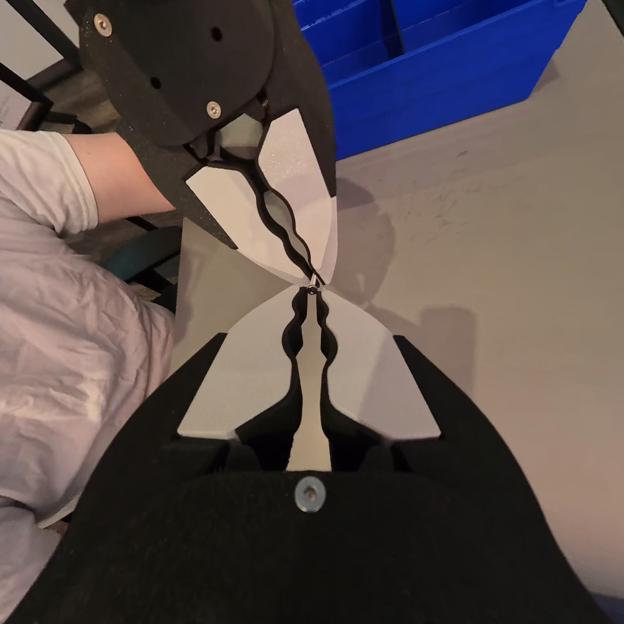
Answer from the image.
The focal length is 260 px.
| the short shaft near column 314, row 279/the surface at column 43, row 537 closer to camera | short shaft near column 314, row 279 |
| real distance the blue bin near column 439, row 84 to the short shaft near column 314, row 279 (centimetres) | 26.8 |
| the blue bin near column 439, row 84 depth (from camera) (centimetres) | 26.7 |
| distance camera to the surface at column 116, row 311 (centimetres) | 38.7 |
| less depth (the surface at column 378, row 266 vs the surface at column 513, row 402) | surface at column 513, row 402 |
